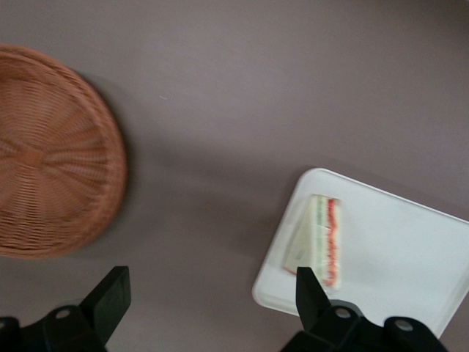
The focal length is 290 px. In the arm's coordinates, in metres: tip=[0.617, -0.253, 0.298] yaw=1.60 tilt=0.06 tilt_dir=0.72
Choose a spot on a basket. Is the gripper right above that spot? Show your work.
Basket: pixel (52, 154)
Spot straight below the gripper: (220, 173)
Error right in the picture ≈ -0.252 m
Error up in the picture ≈ 0.038 m
Picture right, in the arm's axes = (cos(yaw), sin(yaw)) = (cos(1.60), sin(1.60)) = (-0.029, 1.000)
Picture up, in the arm's axes = (-sin(yaw), cos(yaw)) = (-1.000, -0.029)
Move = error right × picture right + error up × picture up = -0.252 × (-0.029, 1.000) + 0.038 × (-1.000, -0.029) = (-0.031, -0.253) m
Goal = tip + move = (0.617, -0.253) + (-0.031, -0.253) = (0.586, -0.506) m
Distance to move = √((-0.031)² + (-0.253)²) = 0.255 m
Lined up (within 0.02 m)? 0.255 ≥ 0.02, so no
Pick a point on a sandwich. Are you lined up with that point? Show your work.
Sandwich: pixel (319, 237)
Spot straight below the gripper: (220, 173)
Error right in the picture ≈ 0.143 m
Error up in the picture ≈ -0.088 m
Picture right, in the arm's axes = (cos(yaw), sin(yaw)) = (cos(1.60), sin(1.60)) = (-0.029, 1.000)
Picture up, in the arm's axes = (-sin(yaw), cos(yaw)) = (-1.000, -0.029)
Move = error right × picture right + error up × picture up = 0.143 × (-0.029, 1.000) + (-0.088) × (-1.000, -0.029) = (0.084, 0.146) m
Goal = tip + move = (0.617, -0.253) + (0.084, 0.146) = (0.701, -0.107) m
Distance to move = √(0.084² + 0.146²) = 0.168 m
Lined up (within 0.02 m)? 0.168 ≥ 0.02, so no
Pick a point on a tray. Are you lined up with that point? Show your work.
Tray: pixel (388, 257)
Spot straight below the gripper: (220, 173)
Error right in the picture ≈ 0.291 m
Error up in the picture ≈ -0.156 m
Picture right, in the arm's axes = (cos(yaw), sin(yaw)) = (cos(1.60), sin(1.60)) = (-0.029, 1.000)
Picture up, in the arm's axes = (-sin(yaw), cos(yaw)) = (-1.000, -0.029)
Move = error right × picture right + error up × picture up = 0.291 × (-0.029, 1.000) + (-0.156) × (-1.000, -0.029) = (0.148, 0.296) m
Goal = tip + move = (0.617, -0.253) + (0.148, 0.296) = (0.765, 0.043) m
Distance to move = √(0.148² + 0.296²) = 0.331 m
Lined up (within 0.02 m)? 0.331 ≥ 0.02, so no
